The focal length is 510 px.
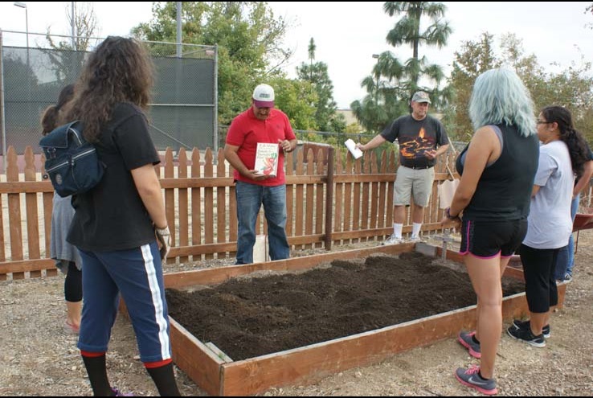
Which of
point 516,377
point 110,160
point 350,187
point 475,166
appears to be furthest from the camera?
point 350,187

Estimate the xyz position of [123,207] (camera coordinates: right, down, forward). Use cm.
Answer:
(-83, 4, 242)

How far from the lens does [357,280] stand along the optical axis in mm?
4711

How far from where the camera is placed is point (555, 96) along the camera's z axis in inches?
538

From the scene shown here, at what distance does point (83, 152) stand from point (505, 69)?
7.89 ft

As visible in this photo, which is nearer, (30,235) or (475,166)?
(475,166)

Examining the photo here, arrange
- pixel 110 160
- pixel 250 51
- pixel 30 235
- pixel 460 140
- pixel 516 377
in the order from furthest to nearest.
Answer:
pixel 250 51, pixel 460 140, pixel 30 235, pixel 516 377, pixel 110 160

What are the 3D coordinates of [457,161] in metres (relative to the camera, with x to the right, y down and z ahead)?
(0.97, -0.23, 3.06)

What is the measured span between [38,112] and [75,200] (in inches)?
461

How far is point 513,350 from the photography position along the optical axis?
12.3 ft

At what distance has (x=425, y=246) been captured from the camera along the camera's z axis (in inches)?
226

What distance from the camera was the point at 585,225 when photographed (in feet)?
17.8

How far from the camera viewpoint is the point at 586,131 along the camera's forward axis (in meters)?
11.6

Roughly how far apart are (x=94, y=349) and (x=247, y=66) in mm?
20699

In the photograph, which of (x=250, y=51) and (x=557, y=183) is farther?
(x=250, y=51)

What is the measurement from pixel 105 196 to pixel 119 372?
1.43 meters

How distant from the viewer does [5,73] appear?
1235 centimetres

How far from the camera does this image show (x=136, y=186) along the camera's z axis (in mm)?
2412

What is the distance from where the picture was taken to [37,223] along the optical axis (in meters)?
5.18

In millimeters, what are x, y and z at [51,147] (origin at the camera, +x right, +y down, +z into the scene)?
(-1171, -246, 2428)

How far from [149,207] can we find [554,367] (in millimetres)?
2970

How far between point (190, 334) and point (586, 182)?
12.0 feet

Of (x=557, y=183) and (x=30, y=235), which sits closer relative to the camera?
(x=557, y=183)
